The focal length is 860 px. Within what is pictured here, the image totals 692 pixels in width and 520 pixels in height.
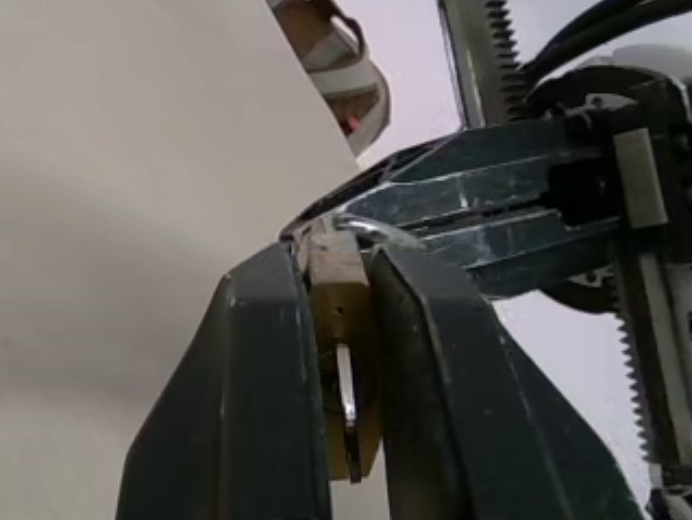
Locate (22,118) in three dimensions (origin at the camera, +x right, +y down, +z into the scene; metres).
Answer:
(-0.124, -0.054, 0.316)

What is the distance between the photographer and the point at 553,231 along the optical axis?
6.48 inches

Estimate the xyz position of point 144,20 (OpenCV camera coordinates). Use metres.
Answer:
(-0.111, -0.132, 0.459)

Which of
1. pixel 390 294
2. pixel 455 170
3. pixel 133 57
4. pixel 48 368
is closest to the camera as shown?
pixel 390 294

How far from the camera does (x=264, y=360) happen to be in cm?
7.2

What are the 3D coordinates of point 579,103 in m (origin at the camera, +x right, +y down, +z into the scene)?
(0.048, -0.033, 0.181)

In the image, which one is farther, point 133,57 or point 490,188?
point 133,57

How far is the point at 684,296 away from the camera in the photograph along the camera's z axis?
0.584 feet

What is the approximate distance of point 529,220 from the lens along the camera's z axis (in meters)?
0.161

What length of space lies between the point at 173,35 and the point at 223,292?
42.9cm

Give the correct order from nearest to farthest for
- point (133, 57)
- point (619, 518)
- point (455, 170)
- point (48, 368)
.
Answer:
point (619, 518)
point (455, 170)
point (48, 368)
point (133, 57)

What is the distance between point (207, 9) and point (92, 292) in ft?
1.002

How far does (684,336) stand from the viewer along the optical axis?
0.593ft

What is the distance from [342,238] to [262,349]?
0.038m

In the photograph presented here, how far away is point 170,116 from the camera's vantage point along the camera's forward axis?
43.4 cm

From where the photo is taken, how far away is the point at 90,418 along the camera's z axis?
10.88 inches

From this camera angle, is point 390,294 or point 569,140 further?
point 569,140

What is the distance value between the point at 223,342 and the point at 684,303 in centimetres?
13.1

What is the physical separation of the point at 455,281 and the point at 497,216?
0.071 meters

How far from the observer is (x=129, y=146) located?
383 mm

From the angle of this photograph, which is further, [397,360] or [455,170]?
[455,170]

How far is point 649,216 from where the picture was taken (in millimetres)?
169

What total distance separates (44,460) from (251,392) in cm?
20.5
